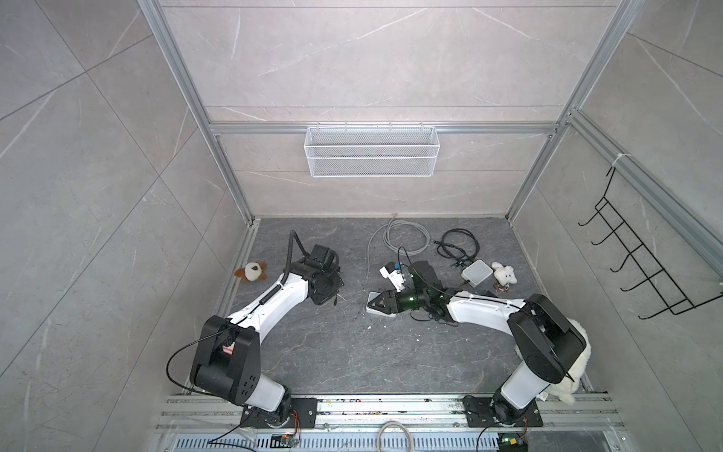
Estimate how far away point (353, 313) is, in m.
0.939
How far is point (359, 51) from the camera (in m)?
0.775
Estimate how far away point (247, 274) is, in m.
1.010
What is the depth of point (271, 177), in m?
1.113
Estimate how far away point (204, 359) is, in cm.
44.5
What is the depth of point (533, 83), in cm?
85.5
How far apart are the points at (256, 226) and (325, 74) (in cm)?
69.7
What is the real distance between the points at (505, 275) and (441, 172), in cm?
45.8
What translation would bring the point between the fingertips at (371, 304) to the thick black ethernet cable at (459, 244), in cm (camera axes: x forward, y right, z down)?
28.5, 36.7, -17.9
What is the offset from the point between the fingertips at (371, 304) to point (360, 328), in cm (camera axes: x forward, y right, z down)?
6.1, -3.4, 9.5
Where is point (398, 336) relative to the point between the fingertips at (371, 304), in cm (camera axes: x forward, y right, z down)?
4.5, 8.9, 11.4
